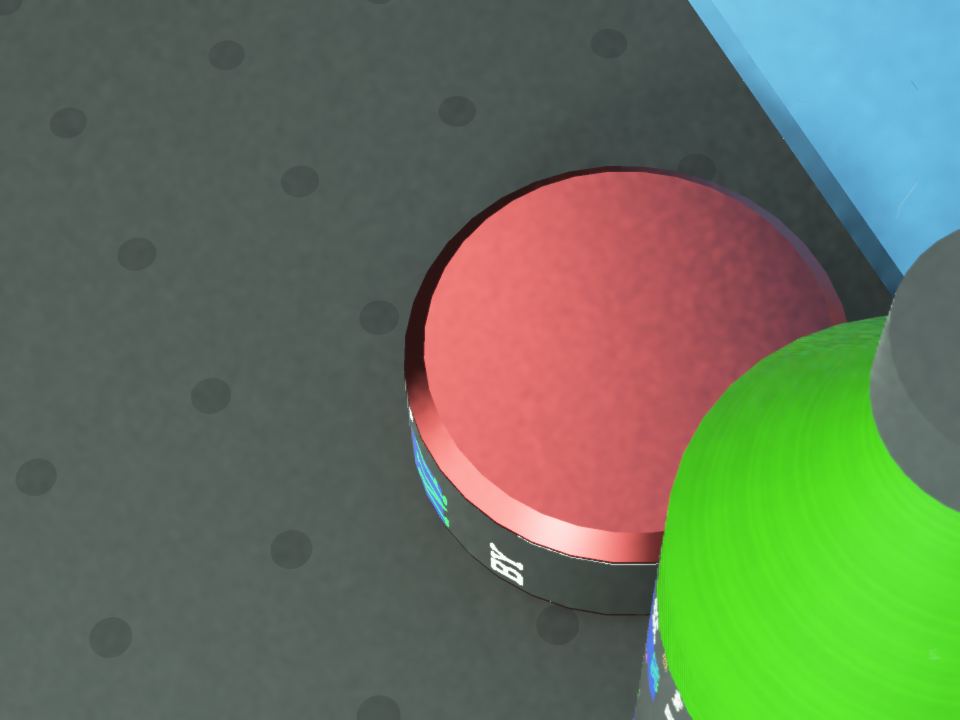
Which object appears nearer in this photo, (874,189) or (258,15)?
(874,189)

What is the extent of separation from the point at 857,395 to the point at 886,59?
0.726ft

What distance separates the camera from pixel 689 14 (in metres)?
0.450

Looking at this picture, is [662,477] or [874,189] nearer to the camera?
[662,477]

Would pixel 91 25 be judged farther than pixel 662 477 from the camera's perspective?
Yes

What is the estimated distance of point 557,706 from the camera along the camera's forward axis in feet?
1.228

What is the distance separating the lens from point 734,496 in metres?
0.241

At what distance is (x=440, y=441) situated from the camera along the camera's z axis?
1.194 ft

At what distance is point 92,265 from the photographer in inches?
16.62

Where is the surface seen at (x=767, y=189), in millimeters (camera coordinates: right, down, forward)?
(62, -37, 428)

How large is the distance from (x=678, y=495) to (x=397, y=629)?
140mm

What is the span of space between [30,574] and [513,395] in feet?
0.340

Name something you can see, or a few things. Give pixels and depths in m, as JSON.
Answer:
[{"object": "can", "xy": [592, 367], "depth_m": 0.369}]

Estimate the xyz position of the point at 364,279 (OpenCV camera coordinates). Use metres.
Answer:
(-0.024, -0.017, 0.419)

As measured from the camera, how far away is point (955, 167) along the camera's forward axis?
0.417 meters

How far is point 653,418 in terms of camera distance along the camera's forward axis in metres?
0.363

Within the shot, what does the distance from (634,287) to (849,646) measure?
0.157m

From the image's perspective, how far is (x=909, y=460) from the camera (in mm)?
207
